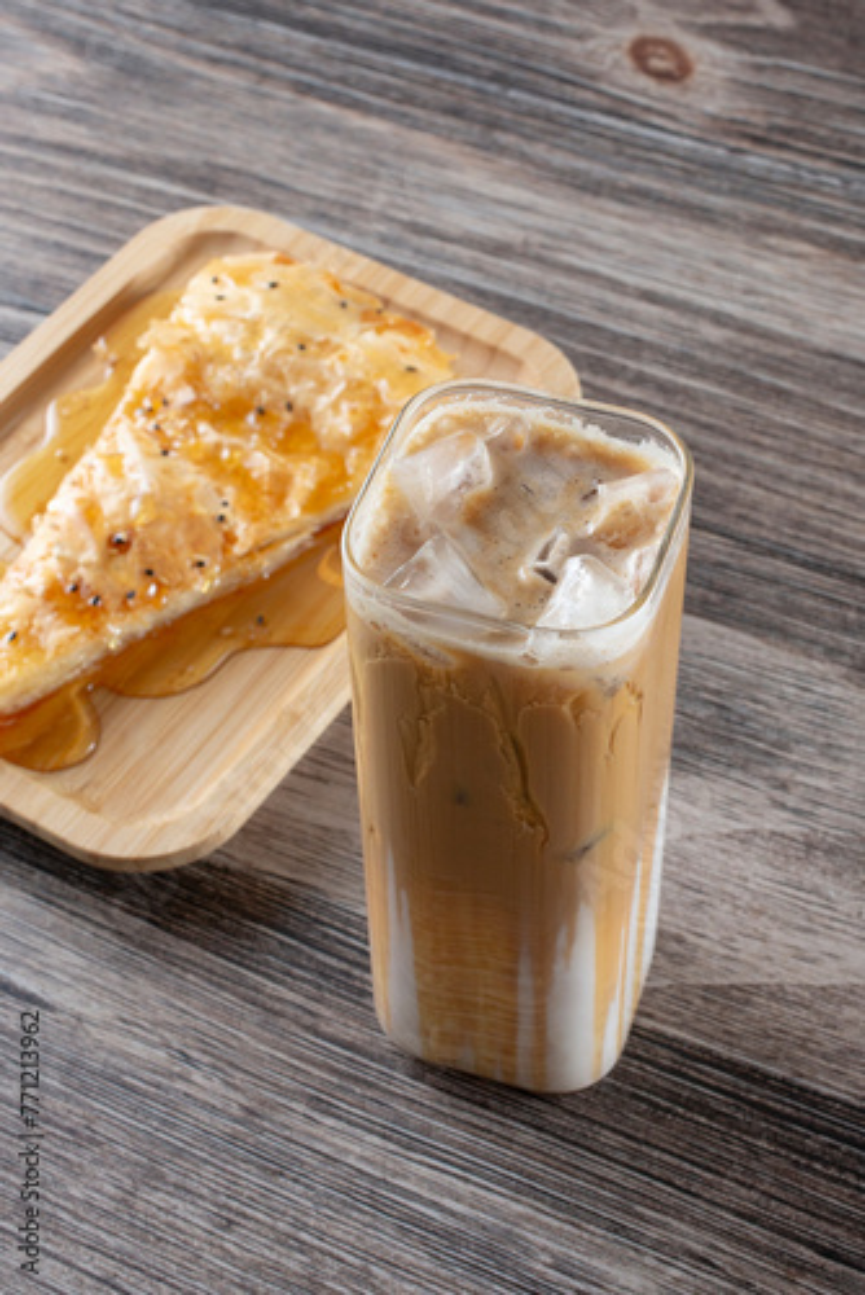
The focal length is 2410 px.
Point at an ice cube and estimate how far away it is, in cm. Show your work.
Pixel: (444, 578)
Edges: (405, 563), (503, 607)
Size in the image = sqrt((503 - 405)^2 + (607 - 563)^2) = 107 px
Actual size ≈ 2.2 cm
Depth = focal length * actual size / size in the image = 2410 * 2.2 / 107 = 49.6 cm
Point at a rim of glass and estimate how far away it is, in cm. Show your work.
Pixel: (550, 405)
Edges: (343, 534), (692, 477)
Size in the image = sqrt((692 - 343)^2 + (534 - 477)^2) = 354 px
Actual size ≈ 7.2 cm
Depth = focal length * actual size / size in the image = 2410 * 7.2 / 354 = 49.0 cm
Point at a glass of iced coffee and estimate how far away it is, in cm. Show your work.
Pixel: (516, 721)
Edges: (506, 1078), (521, 389)
Size in the image = sqrt((521 - 506)^2 + (1078 - 389)^2) = 689 px
Actual size ≈ 14.9 cm
Depth = focal length * actual size / size in the image = 2410 * 14.9 / 689 = 52.1 cm
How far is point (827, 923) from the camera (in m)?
0.641
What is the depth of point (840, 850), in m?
0.656
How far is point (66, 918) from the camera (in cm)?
65.3
